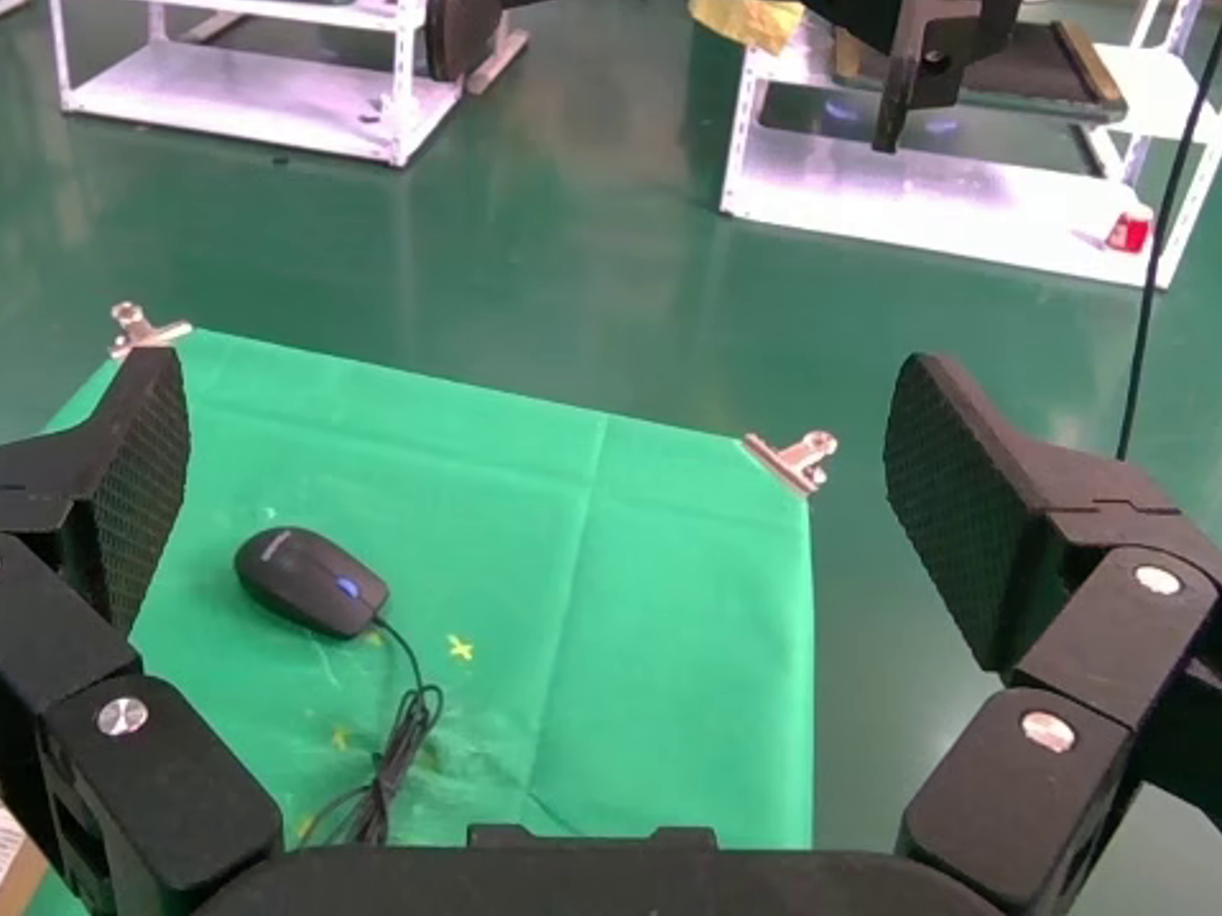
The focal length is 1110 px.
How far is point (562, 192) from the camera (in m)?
2.597
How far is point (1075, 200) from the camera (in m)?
2.643
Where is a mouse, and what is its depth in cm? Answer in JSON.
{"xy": [304, 577], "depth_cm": 68.7}
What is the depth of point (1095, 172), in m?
2.774
